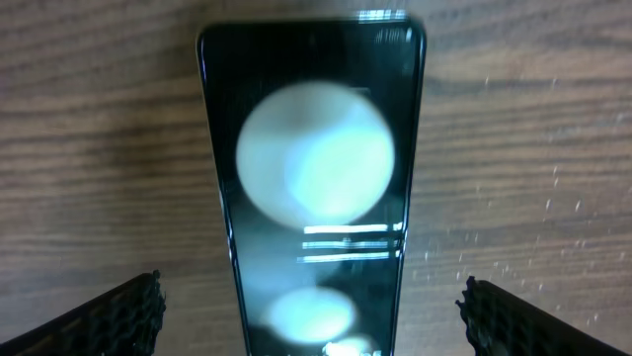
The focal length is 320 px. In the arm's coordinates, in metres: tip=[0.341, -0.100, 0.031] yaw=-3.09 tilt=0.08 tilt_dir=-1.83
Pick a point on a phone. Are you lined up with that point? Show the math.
Phone: at (317, 169)
Where the gripper would land: (312, 229)
Error right in the image ≈ 0.002 m
Error up in the image ≈ 0.026 m
Image right, in the arm's axes = (cos(yaw), sin(yaw)) = (cos(-3.09), sin(-3.09)) = (-0.999, -0.052)
Image up, in the arm's axes = (-sin(yaw), cos(yaw)) = (0.052, -0.999)
Move = error right * image right + error up * image up = 0.002 * (-0.999, -0.052) + 0.026 * (0.052, -0.999) = (-0.001, -0.026) m
Goal = tip + move = (0.341, -0.100) + (-0.001, -0.026) = (0.340, -0.126) m
Length of the move = sqrt((-0.001)^2 + (-0.026)^2) = 0.026 m
Lined up (within 0.02 m)? 0.026 >= 0.02, so no
